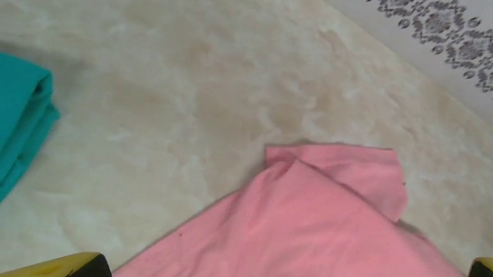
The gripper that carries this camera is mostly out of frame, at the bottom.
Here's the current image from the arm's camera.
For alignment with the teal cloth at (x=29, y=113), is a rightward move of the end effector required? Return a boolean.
false
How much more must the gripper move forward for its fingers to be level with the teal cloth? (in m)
roughly 0.140 m
